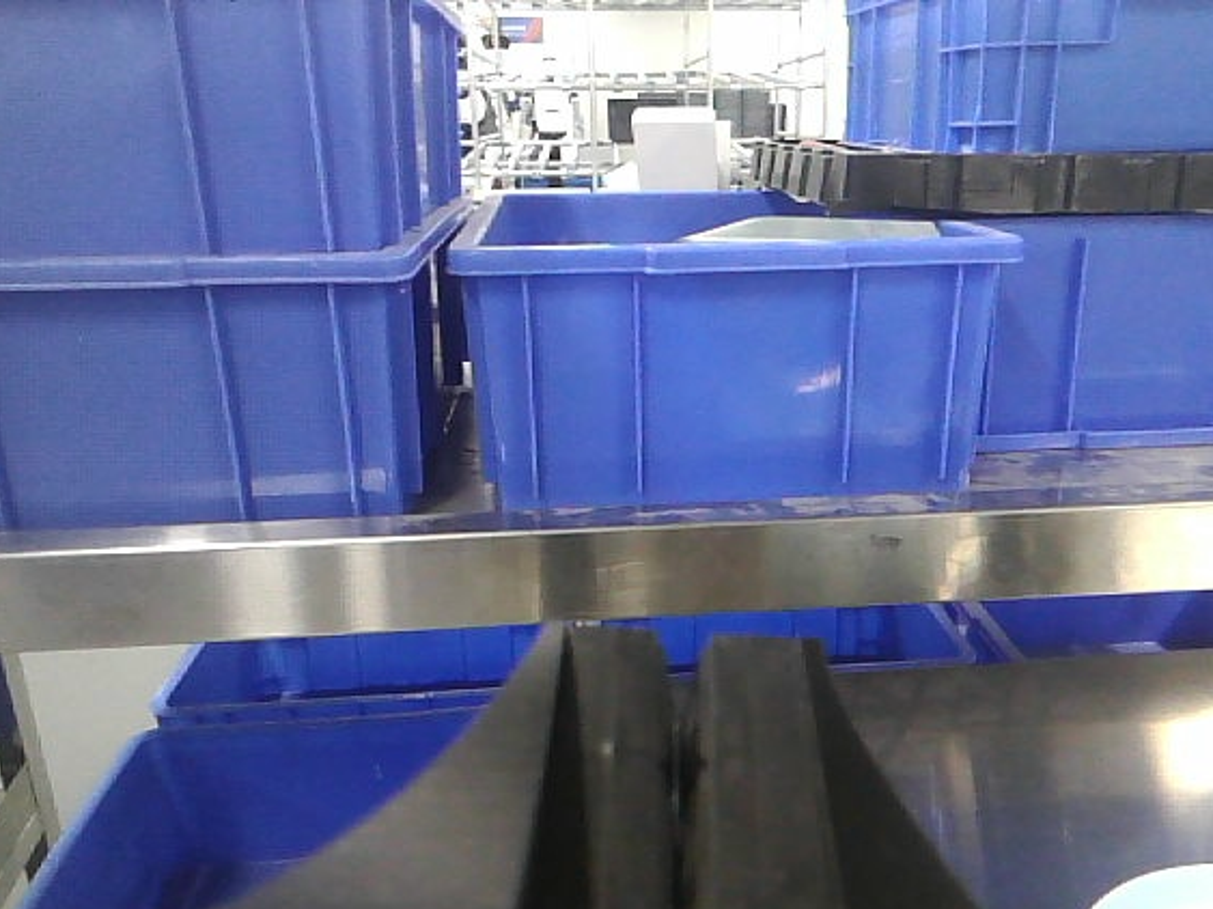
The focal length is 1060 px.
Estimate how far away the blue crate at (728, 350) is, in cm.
64.5
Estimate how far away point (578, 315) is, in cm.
62.9
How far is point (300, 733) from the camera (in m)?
1.19
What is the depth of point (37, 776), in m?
1.66
